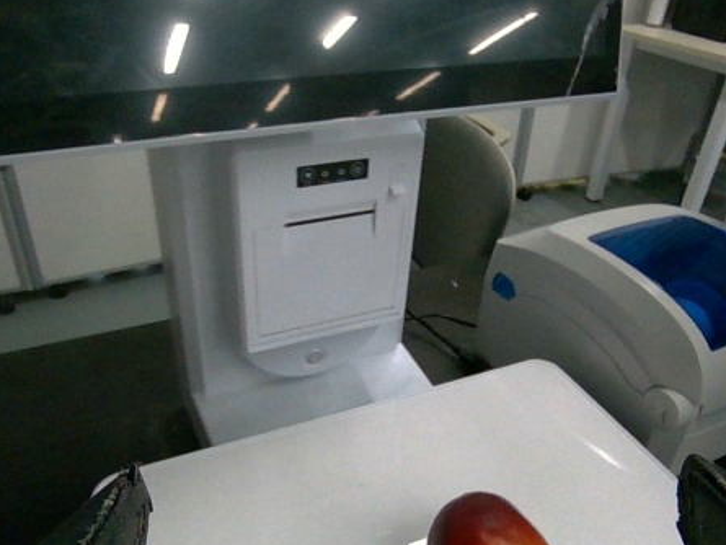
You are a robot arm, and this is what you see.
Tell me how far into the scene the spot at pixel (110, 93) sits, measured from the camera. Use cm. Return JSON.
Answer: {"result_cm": 31}
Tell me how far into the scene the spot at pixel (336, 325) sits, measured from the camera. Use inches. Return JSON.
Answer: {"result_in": 19}
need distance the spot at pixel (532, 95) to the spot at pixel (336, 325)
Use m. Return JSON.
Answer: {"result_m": 0.20}
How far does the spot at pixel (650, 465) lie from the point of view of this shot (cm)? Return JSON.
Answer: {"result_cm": 43}
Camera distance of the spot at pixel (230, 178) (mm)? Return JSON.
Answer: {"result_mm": 391}
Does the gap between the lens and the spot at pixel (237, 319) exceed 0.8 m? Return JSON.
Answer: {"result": false}
